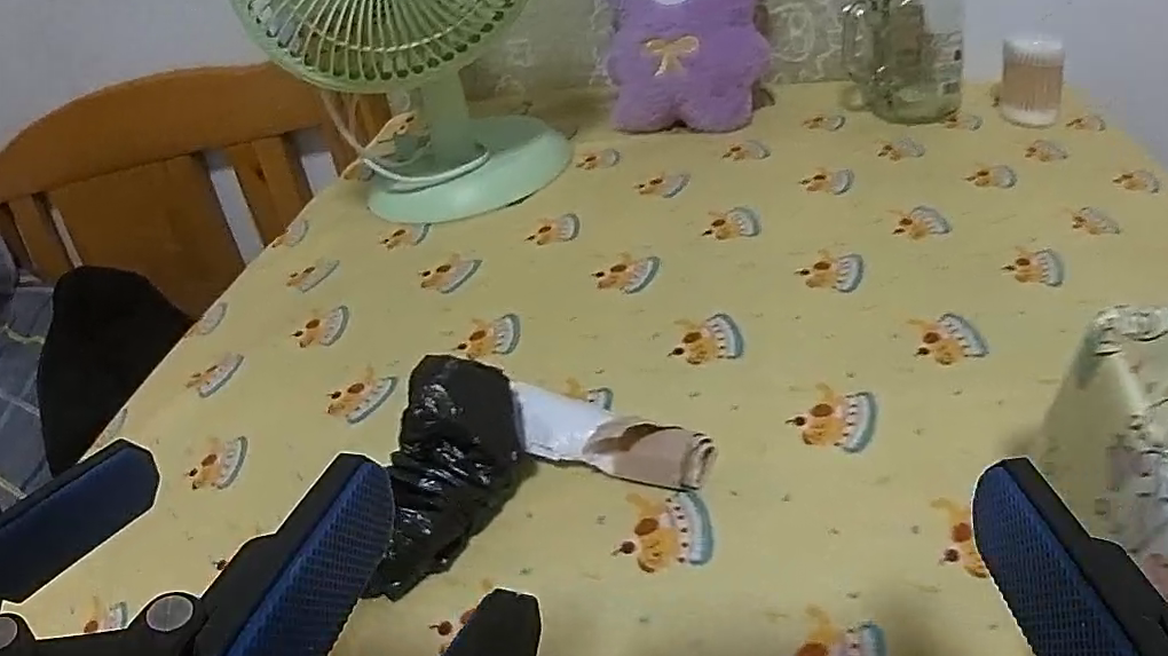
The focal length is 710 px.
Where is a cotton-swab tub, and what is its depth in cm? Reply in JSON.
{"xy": [1033, 76], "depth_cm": 52.1}
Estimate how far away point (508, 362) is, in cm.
34.9
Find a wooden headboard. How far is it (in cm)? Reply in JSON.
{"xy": [158, 149], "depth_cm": 72.3}
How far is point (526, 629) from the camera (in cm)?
10.4
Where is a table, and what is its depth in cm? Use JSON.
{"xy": [804, 278], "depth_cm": 38.2}
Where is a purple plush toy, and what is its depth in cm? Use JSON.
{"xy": [684, 13], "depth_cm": 54.5}
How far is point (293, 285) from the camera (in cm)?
43.8
